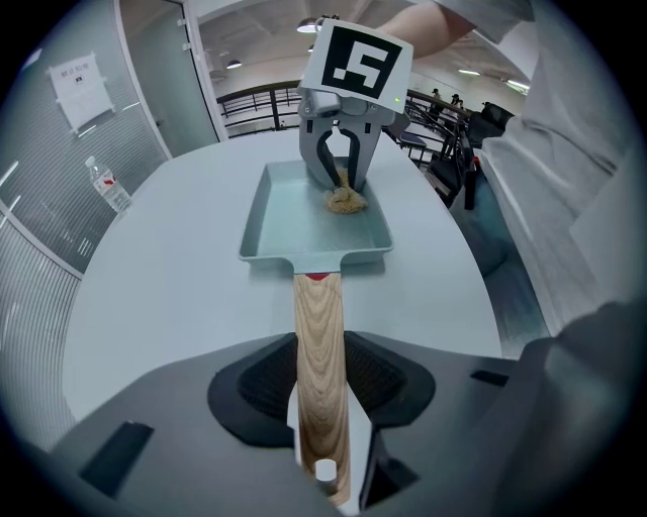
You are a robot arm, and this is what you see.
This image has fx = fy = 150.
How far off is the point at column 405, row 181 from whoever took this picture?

25.7 centimeters

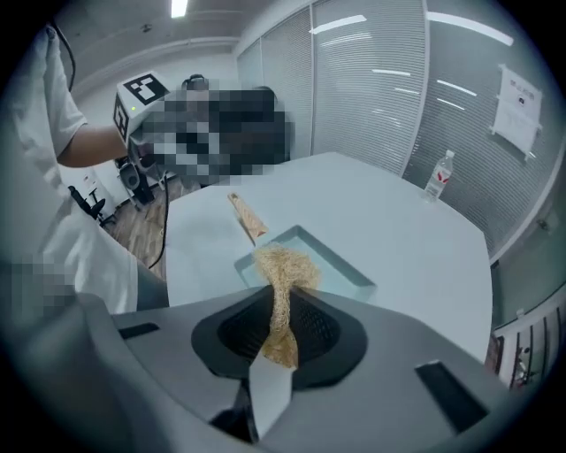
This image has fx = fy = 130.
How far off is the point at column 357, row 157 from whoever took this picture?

101.4 centimeters

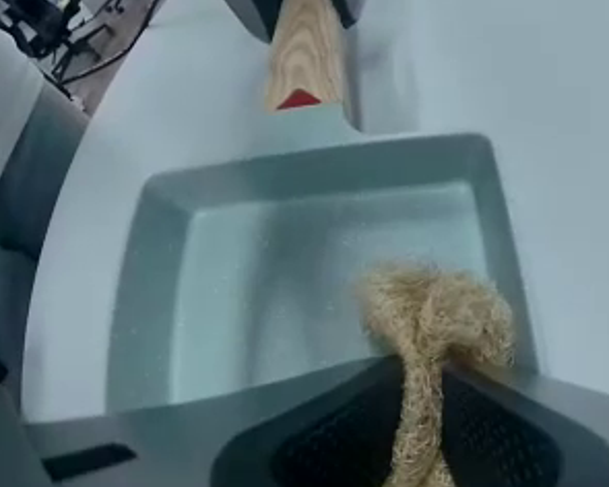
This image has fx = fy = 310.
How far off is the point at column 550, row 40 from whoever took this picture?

12.2 centimeters

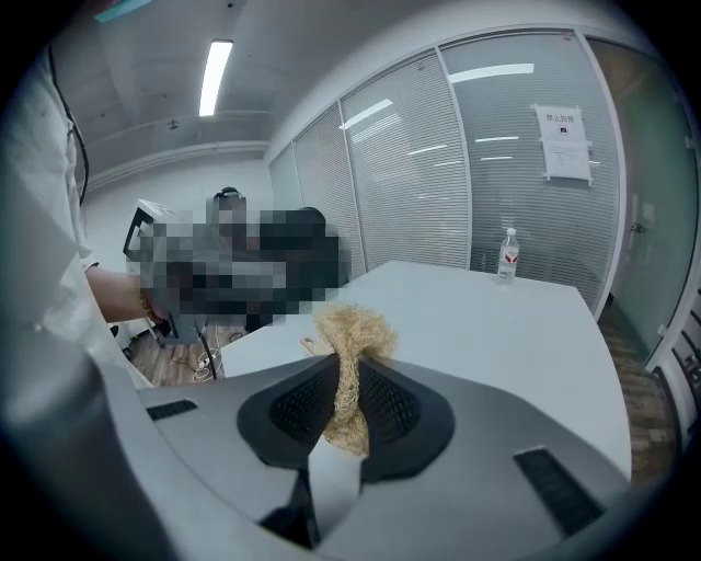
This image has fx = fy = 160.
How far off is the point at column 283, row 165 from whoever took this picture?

202.2 centimeters

